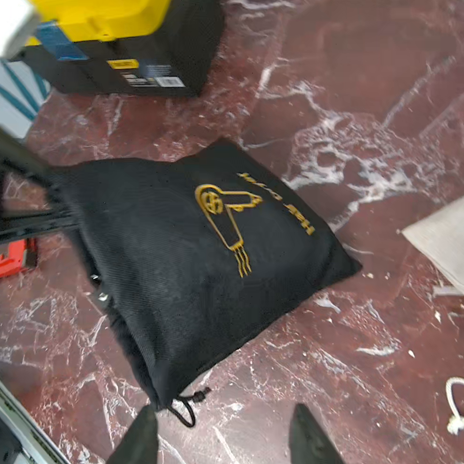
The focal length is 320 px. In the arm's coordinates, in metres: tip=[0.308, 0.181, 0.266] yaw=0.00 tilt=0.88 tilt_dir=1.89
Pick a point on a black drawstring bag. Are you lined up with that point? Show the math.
Black drawstring bag: at (193, 254)
Going straight down, the gripper lands at: (313, 384)
Error right in the image ≈ -0.058 m
Error up in the image ≈ 0.083 m
Image right, in the arm's axes = (cos(yaw), sin(yaw)) = (cos(0.00), sin(0.00)) = (1.000, 0.000)
Image up, in the arm's axes = (-sin(yaw), cos(yaw)) = (0.000, 1.000)
Move = error right × image right + error up × image up = -0.058 × (1.000, 0.000) + 0.083 × (0.000, 1.000) = (-0.058, 0.083) m
Target = tip + move = (0.308, 0.181) + (-0.058, 0.083) = (0.250, 0.264) m
Length of the move = √((-0.058)² + 0.083²) = 0.101 m
Lined up (within 0.02 m)? 0.101 ≥ 0.02, so no
